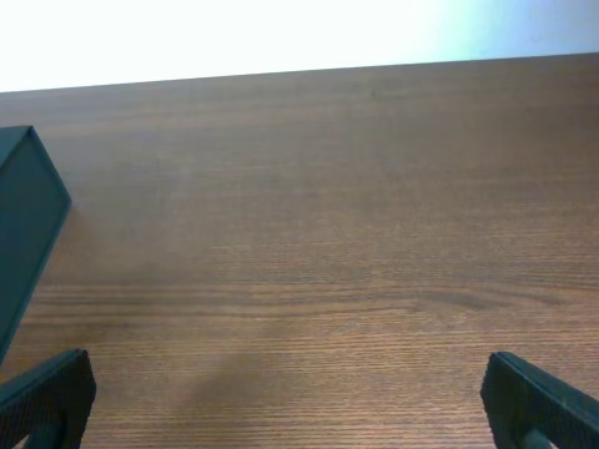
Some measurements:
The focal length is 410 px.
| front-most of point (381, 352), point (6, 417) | point (6, 417) |
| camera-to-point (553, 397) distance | 2.9 in |
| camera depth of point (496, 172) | 15.2 in |
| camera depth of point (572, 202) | 13.8 in |
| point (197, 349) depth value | 10.2 in |
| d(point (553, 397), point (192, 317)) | 9.4 in |
